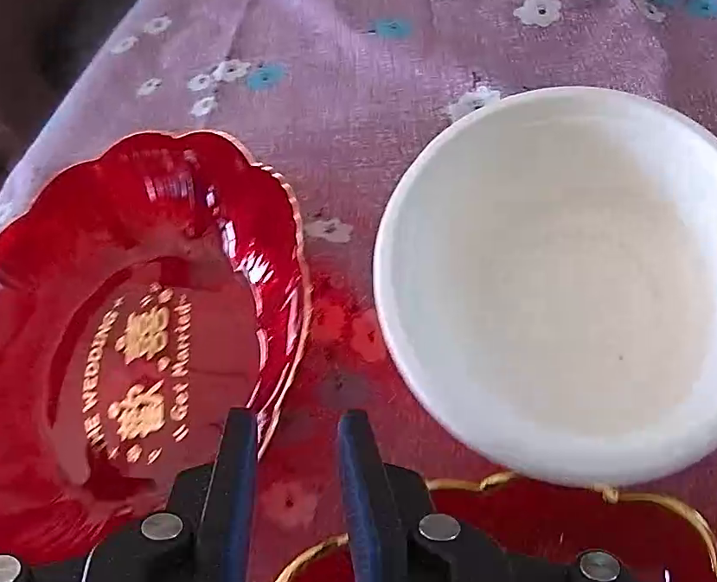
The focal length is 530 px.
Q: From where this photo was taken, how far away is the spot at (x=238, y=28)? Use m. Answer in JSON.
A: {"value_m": 0.34}
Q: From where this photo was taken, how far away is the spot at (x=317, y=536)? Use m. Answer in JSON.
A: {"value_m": 0.17}
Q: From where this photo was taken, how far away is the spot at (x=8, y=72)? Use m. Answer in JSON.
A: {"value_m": 1.01}
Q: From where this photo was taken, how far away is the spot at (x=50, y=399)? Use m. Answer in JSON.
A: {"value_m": 0.23}
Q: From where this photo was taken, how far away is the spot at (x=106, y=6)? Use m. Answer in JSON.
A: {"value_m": 1.05}
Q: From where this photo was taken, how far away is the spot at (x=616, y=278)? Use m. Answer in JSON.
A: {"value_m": 0.18}
